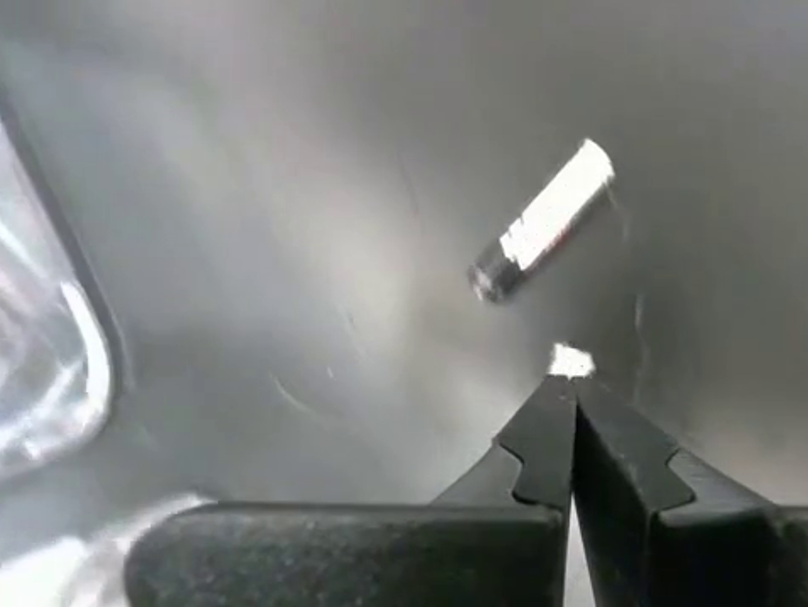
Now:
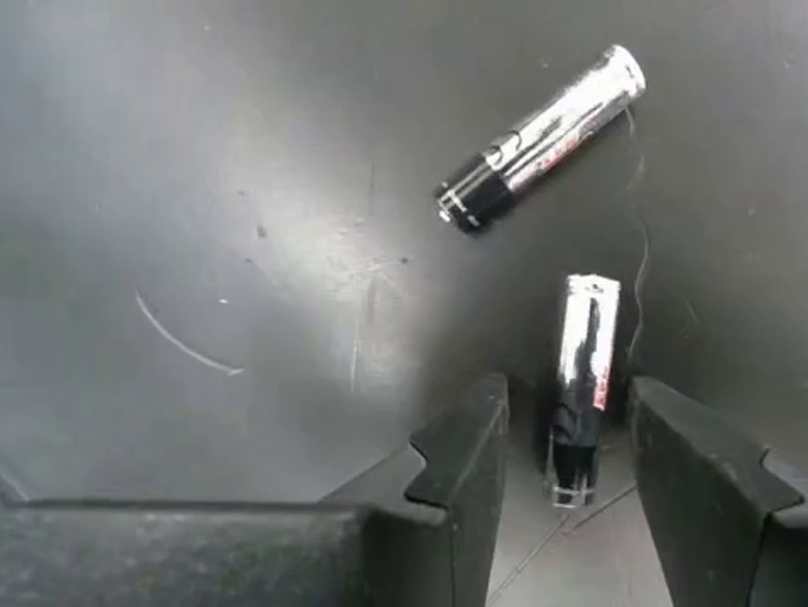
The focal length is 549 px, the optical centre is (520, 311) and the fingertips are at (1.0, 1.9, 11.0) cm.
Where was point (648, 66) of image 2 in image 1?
[617, 160]
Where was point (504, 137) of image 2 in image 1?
[514, 223]
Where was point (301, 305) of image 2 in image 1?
[381, 369]
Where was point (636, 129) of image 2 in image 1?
[615, 206]
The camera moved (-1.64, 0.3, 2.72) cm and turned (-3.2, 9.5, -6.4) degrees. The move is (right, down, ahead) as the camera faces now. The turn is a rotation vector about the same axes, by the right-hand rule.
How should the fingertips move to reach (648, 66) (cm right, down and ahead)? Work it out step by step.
Same point in image 1: (617, 160)
Lens distortion: small
With the camera's turn undone = (617, 160) rotated by (3.2, -9.5, 6.4) degrees = (544, 136)
Disparity in x = 544 - 648 = -104 px
Pixels from centre = 544 - 520 = 24 px
Depth = (focal length × move right - pixels from centre × move ahead) / disparity = (549 × (-1.64) - 24 × 2.72) / (-104) = (-900.36 - 65.28) / (-104) = -965.64 / (-104) = 9.3 cm
Right of the camera = (x - centre x) × depth / focal length = (648 - 520) × 9.3 / 549 = 2.2 cm
Down from the camera = (y - centre y) × depth / focal length = (66 - 311) × 9.3 / 549 = -4.2 cm
Offset = (right, down, depth) - fingertips = (2.2, -4.2, 9.3) - (1.0, 1.9, 11.0) = (1.2, -6.1, -1.7) cm
Between the fingers? no
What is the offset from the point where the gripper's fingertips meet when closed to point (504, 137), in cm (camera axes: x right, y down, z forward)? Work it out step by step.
Same point in image 1: (514, 223)
Lens distortion: small
With the camera's turn undone = (514, 223) rotated by (3.2, -9.5, 6.4) degrees = (433, 184)
Disparity in x = 433 - 504 = -71 px
Pixels from centre = 433 - 520 = -87 px
Depth = (focal length × move right - pixels from centre × move ahead) / disparity = (549 × (-1.64) - (-87) × 2.72) / (-71) = (-900.36 - (-236.64)) / (-71) = -663.72 / (-71) = 9.3 cm
Right of the camera = (x - centre x) × depth / focal length = (504 - 520) × 9.3 / 549 = -0.3 cm
Down from the camera = (y - centre y) × depth / focal length = (137 - 311) × 9.3 / 549 = -2.9 cm
Offset = (right, down, depth) - fingertips = (-0.3, -2.9, 9.3) - (1.0, 1.9, 11.0) = (-1.3, -4.8, -1.7) cm
Between the fingers? no
